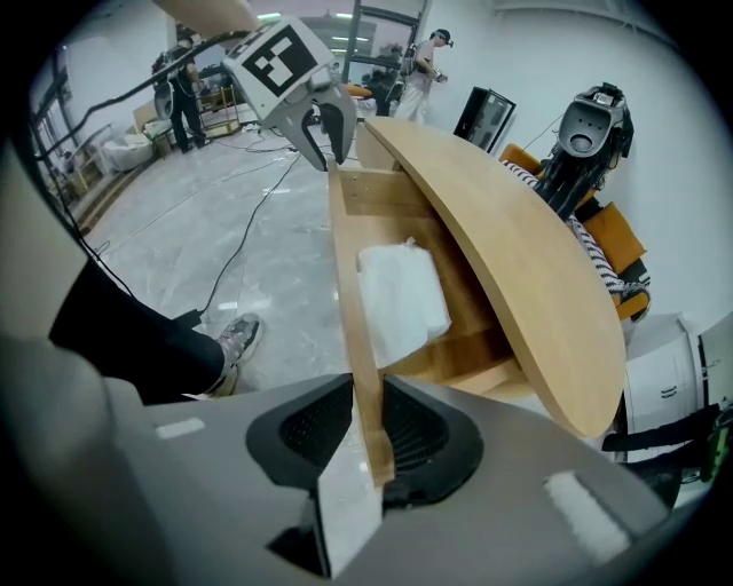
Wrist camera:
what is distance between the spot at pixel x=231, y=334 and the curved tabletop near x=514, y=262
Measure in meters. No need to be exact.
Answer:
0.62 meters
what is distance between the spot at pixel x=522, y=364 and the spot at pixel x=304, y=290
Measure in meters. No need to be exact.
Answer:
0.60 meters
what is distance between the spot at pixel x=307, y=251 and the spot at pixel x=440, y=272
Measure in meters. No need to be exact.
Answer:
0.58 meters
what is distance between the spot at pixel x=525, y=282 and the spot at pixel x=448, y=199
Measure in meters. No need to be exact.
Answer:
0.12 meters
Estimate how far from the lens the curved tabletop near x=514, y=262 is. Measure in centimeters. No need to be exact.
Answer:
15 centimeters
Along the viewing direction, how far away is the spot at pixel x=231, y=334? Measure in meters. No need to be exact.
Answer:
0.41 meters
